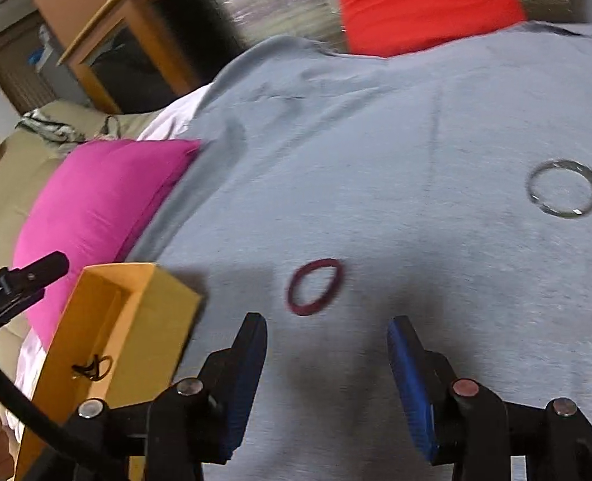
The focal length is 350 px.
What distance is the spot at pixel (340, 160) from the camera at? Somewhere near 0.379 meters.
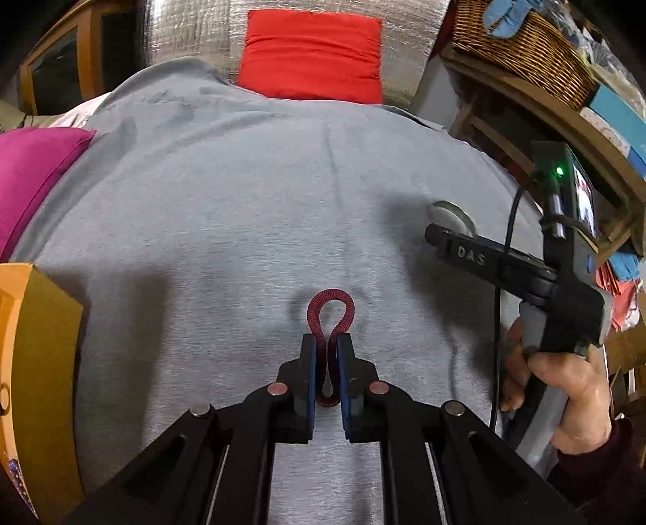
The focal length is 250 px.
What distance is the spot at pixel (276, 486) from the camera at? Somewhere near 0.097 meters.
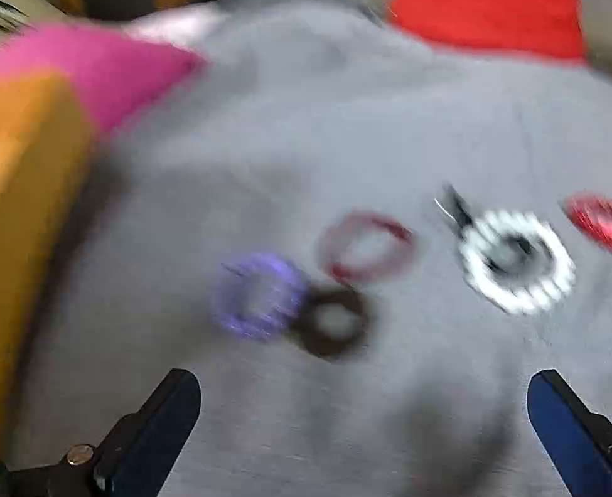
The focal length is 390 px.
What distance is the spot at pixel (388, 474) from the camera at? Somewhere near 0.143 meters.
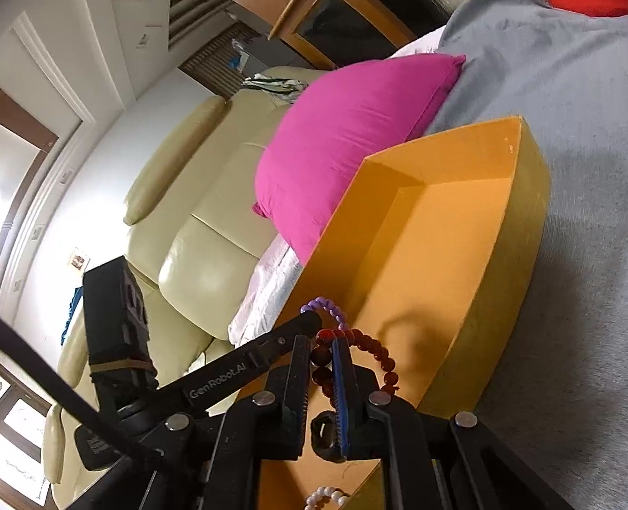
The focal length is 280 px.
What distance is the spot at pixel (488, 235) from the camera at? Somewhere near 0.186 meters.
